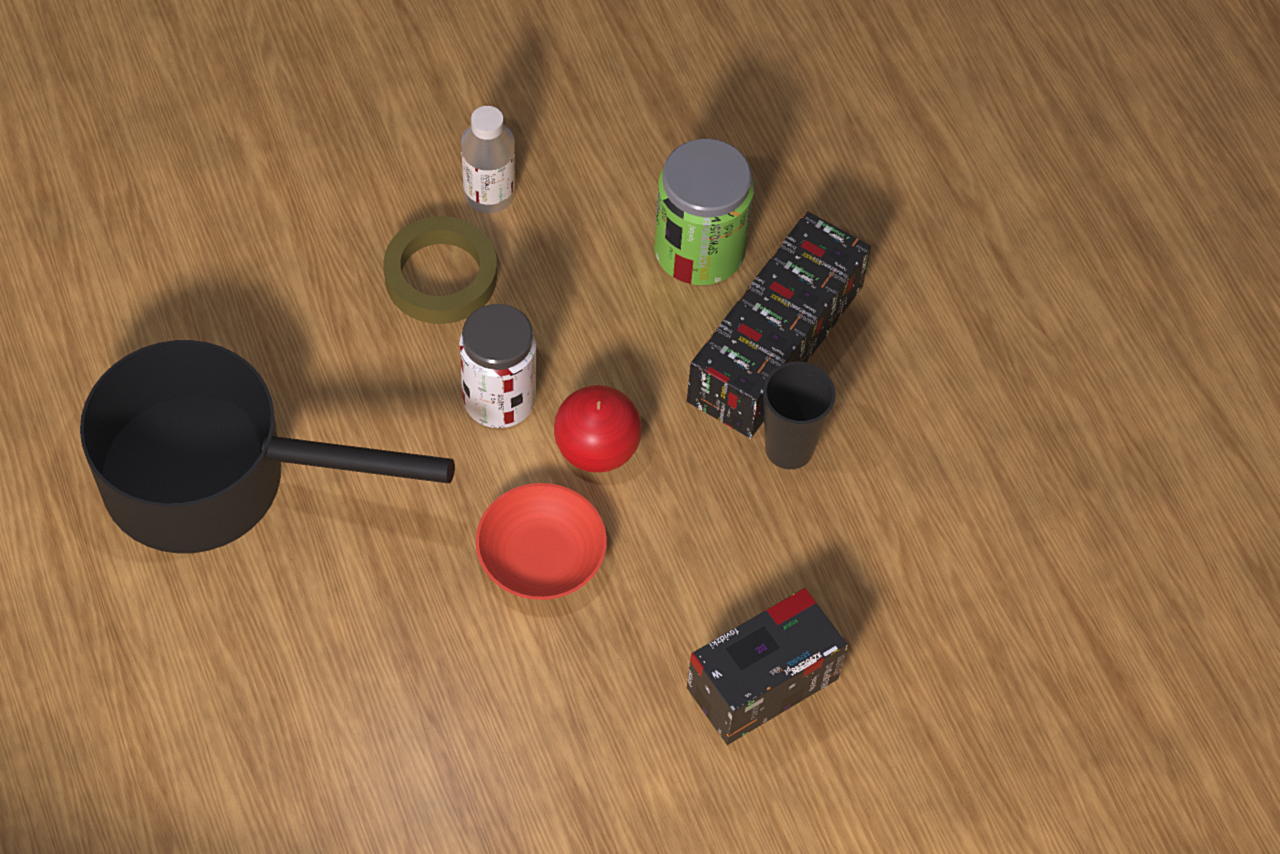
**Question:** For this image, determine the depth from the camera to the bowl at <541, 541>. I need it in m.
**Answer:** 2.19

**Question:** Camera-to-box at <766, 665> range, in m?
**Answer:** 2.06

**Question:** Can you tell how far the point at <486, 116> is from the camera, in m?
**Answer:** 2.29

